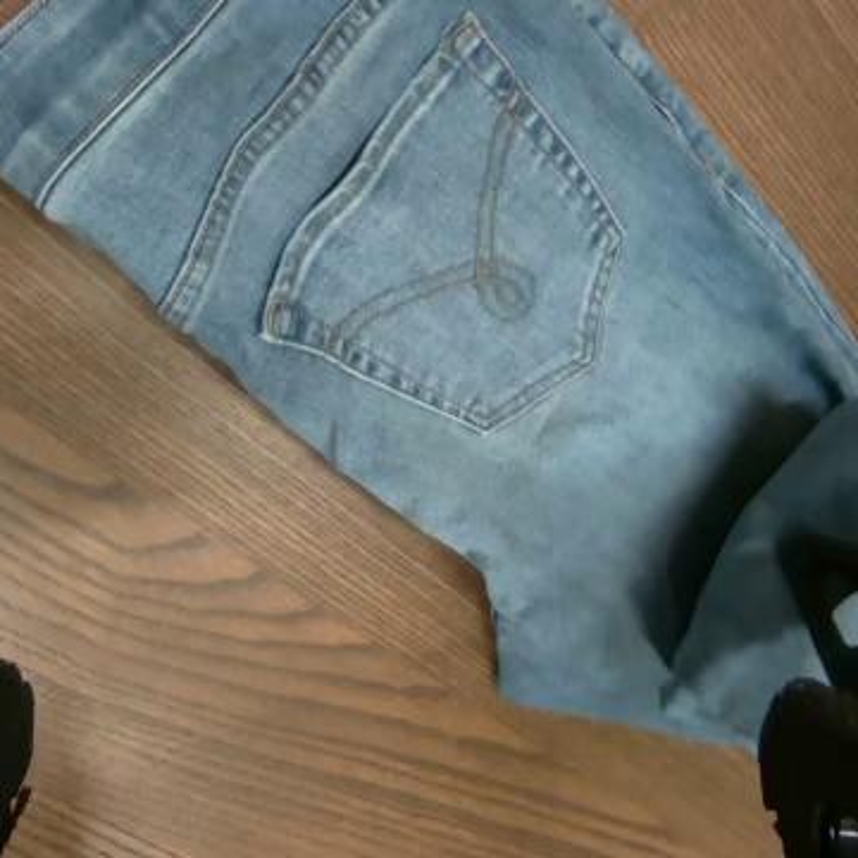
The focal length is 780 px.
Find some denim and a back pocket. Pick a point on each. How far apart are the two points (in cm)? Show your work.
Denim: pixel (413, 191), depth ≈ 31.6 cm
Back pocket: pixel (451, 253), depth ≈ 32.7 cm
Gap across the image ≈ 2.8 cm
Depth gap = 32.7 - 31.6 = 1.1 cm
Total distance = √(gap across the image² + depth gap²) = √(2.8² + 1.1²) = 3.0 cm
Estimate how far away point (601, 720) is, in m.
0.403
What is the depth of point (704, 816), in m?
0.443
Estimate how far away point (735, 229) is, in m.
0.367
